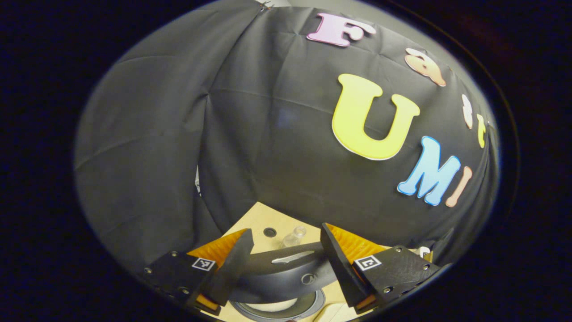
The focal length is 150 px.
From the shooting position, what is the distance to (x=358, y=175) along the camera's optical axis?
537 mm

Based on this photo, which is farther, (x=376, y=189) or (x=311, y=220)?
(x=311, y=220)

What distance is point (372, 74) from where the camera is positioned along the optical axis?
0.372 m

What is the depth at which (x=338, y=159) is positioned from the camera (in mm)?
546

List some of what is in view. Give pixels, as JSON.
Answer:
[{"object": "dark raised lid", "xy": [286, 273]}]

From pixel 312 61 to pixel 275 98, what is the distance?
24.7 centimetres

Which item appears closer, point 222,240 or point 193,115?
point 222,240

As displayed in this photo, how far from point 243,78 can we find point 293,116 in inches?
11.68

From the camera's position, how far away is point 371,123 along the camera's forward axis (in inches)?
17.85

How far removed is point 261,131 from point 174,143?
1.304 ft

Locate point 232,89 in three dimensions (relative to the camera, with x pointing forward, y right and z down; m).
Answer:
(0.507, -0.239, -0.376)

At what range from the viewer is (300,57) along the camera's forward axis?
0.425 meters

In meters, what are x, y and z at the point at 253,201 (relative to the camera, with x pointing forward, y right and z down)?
(0.771, -0.194, 0.229)

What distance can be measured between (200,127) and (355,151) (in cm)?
68.5

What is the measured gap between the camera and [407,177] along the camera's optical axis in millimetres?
460

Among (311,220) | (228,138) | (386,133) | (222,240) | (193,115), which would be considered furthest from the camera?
(311,220)

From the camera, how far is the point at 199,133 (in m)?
0.565

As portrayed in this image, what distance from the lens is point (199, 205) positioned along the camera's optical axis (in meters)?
0.772
